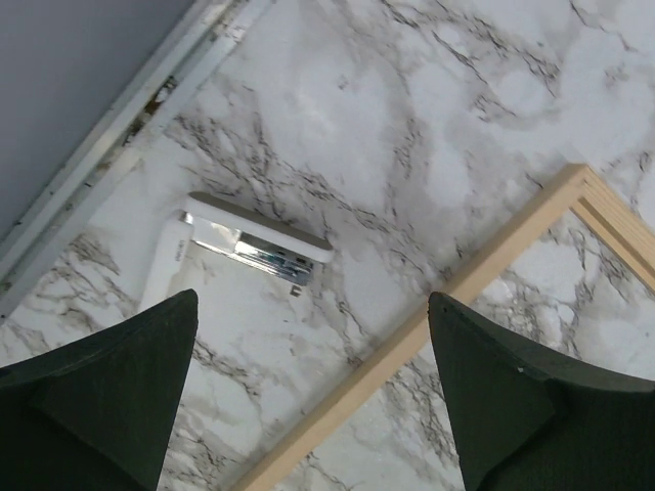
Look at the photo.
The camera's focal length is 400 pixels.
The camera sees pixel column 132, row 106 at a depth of 290 millimeters.
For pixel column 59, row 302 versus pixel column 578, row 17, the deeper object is pixel column 59, row 302.
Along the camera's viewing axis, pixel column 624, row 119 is 266 millimeters out.
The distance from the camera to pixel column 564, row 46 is 256 millimeters.
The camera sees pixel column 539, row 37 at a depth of 255 millimeters.
